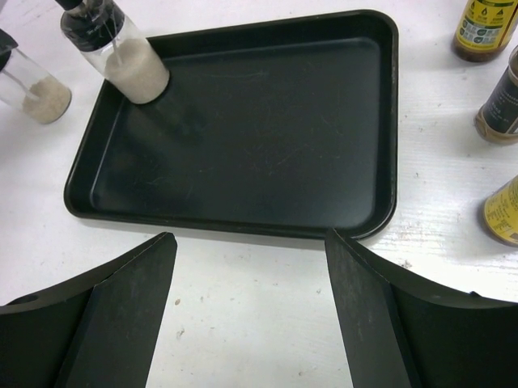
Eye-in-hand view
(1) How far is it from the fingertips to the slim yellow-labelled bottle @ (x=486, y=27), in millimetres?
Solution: About 270 millimetres.
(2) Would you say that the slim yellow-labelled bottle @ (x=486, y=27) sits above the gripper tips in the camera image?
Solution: Yes.
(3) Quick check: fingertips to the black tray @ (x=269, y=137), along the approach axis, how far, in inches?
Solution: About 6.9 inches.
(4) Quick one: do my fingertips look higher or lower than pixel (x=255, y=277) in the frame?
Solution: Higher.
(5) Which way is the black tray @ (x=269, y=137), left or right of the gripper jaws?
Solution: Right.
